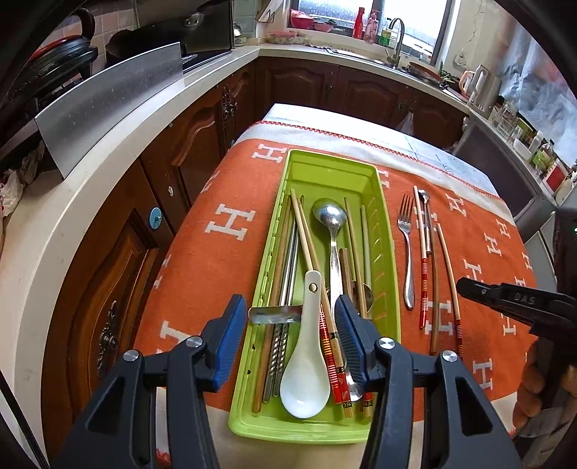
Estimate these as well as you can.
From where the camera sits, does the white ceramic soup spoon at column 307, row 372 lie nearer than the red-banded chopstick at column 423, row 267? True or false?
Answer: True
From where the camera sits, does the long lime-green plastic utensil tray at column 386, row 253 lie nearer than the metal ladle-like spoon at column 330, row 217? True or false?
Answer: True
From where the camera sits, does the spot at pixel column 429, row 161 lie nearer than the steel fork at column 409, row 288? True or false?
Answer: False
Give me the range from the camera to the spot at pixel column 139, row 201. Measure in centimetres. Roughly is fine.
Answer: It's about 28 centimetres away.
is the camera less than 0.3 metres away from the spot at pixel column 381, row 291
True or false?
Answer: True
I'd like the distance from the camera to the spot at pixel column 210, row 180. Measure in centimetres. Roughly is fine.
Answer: About 31 centimetres from the camera.
